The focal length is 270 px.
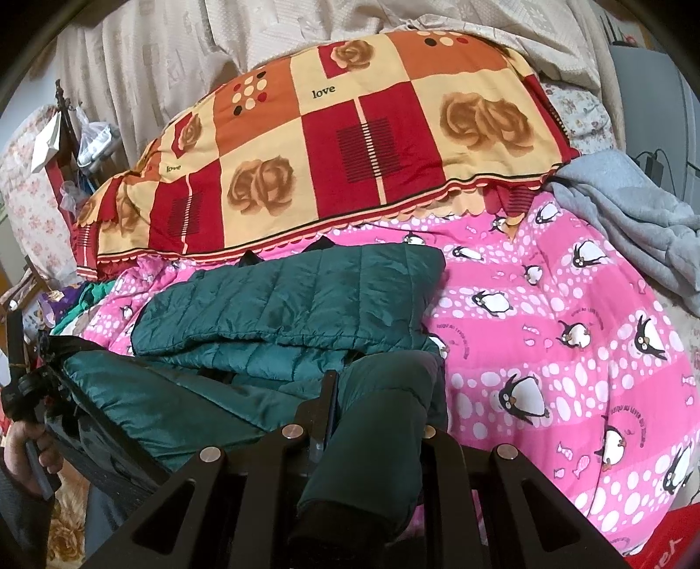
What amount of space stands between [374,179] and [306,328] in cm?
39.3

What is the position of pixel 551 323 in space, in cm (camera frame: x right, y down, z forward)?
(23.9, 1.6, 26.1)

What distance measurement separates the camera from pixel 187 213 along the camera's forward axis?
0.634 meters

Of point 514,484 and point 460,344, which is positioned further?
point 460,344

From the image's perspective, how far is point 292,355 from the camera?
0.793 feet

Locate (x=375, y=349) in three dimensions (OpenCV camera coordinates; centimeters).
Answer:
(1.9, 3.3, 22.6)

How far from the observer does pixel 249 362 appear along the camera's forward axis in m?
0.248

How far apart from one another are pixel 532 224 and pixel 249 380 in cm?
47.3

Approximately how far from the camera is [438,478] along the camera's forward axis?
0.061m

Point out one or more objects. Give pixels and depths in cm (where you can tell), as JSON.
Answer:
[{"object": "pink quilt", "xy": [569, 328], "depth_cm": 24.2}, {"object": "jacket", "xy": [289, 297], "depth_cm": 27.0}, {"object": "grey garment", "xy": [634, 219]}]

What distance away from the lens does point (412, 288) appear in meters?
0.274

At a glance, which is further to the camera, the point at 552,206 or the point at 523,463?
the point at 552,206

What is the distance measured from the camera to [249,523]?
4.4 cm

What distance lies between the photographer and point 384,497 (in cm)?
5.7

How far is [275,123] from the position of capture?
1.709ft

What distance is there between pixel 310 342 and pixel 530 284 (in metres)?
0.321

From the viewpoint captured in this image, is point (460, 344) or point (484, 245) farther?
point (484, 245)

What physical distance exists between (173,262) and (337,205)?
524 mm
